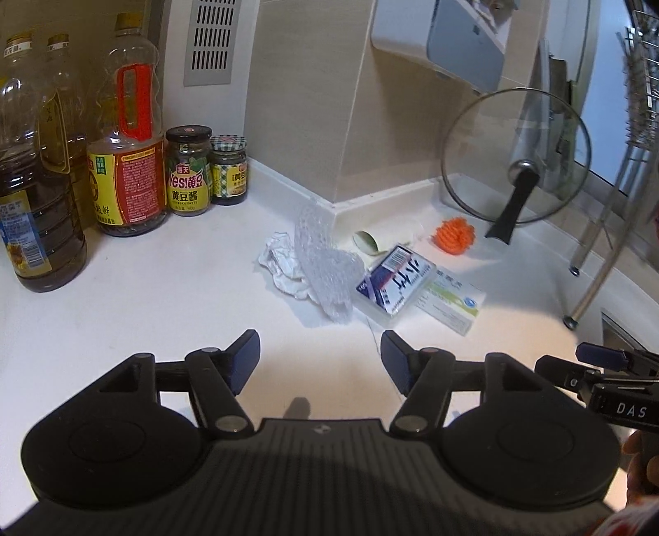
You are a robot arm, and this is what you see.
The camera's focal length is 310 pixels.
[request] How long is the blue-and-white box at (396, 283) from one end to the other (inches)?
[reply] 3.4 in.
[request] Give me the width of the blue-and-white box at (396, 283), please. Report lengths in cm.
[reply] 5.8 cm.
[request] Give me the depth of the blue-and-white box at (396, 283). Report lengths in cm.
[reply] 30.6 cm.
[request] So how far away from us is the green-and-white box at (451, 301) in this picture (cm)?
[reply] 32.4 cm.
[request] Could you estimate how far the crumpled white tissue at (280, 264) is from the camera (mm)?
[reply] 322 mm.
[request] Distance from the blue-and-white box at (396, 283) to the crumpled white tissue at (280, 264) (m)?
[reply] 0.121 m.
